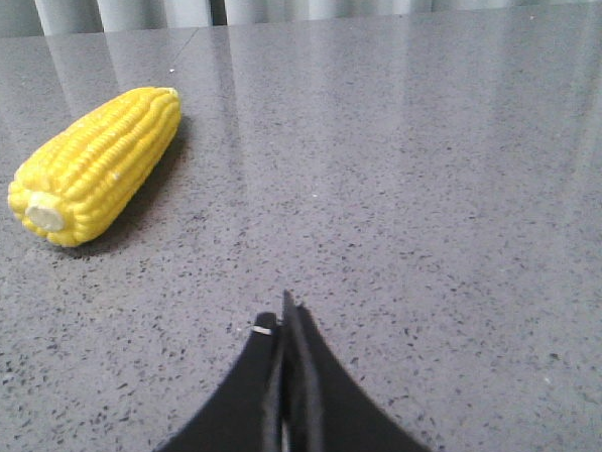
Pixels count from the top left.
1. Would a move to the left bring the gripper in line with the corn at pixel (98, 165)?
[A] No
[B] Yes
[B]
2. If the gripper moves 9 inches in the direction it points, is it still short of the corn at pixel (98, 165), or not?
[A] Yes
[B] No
[B]
